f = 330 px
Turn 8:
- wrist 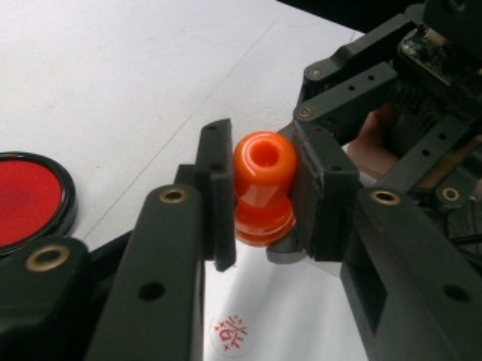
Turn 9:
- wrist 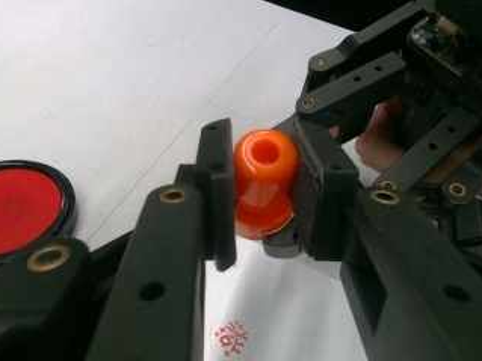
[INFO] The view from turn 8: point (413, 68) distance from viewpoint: 5.5 inches
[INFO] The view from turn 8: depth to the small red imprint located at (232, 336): 6.4 inches
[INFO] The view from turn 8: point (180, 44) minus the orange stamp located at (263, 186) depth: 8.8 inches
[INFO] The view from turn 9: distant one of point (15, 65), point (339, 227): point (15, 65)
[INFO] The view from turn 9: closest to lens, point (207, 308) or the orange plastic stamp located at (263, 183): the orange plastic stamp located at (263, 183)
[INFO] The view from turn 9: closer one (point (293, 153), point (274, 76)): point (293, 153)
